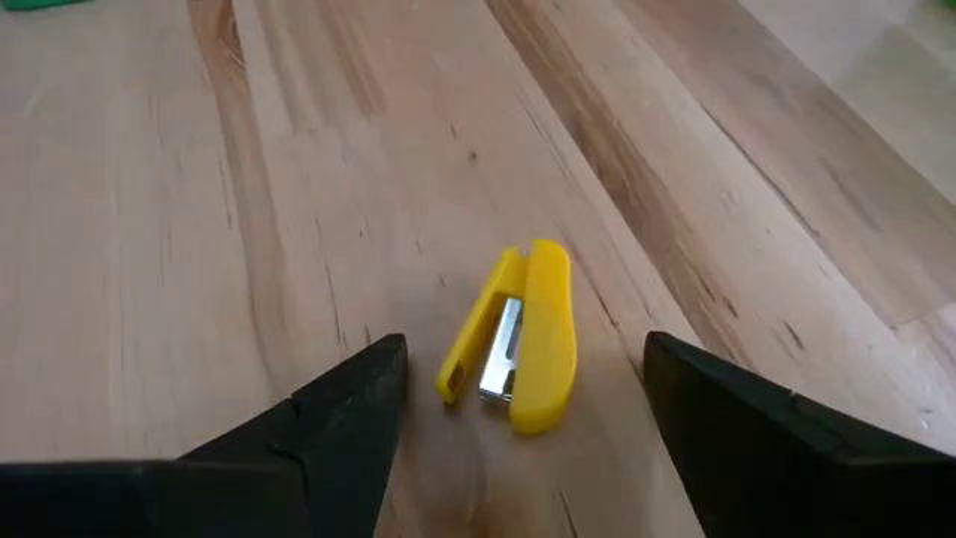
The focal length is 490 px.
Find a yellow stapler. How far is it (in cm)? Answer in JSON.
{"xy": [523, 304], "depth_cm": 10.6}
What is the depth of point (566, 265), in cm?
10.7
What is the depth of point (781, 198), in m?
0.133
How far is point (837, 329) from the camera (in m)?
0.114
